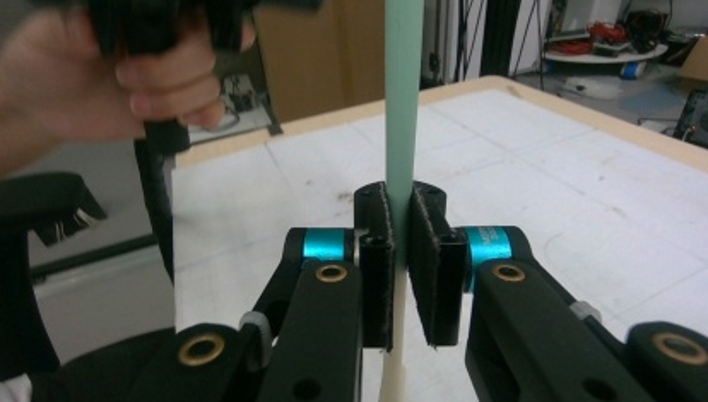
the pale green handle at (402, 98) camera distance	0.09 m
camera-to-spot at (105, 303) distance	1.11 m
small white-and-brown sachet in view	0
